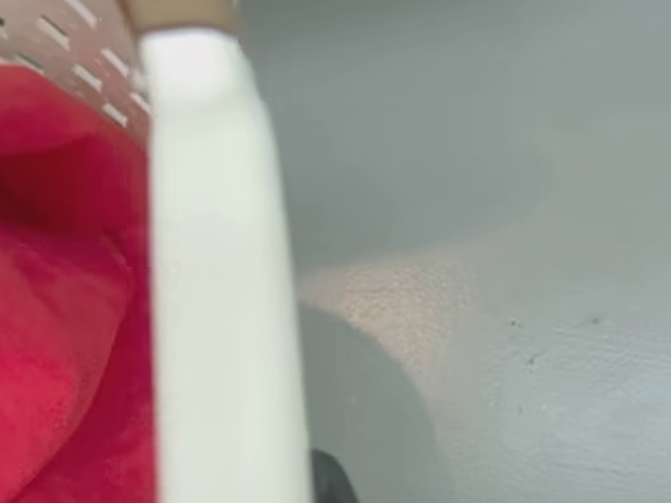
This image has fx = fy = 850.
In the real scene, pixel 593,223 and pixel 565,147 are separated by 2.0 centimeters, point to point.
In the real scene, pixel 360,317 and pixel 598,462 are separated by 6.9 centimeters, point to point.
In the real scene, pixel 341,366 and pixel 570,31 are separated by 9.9 centimeters, point to point.
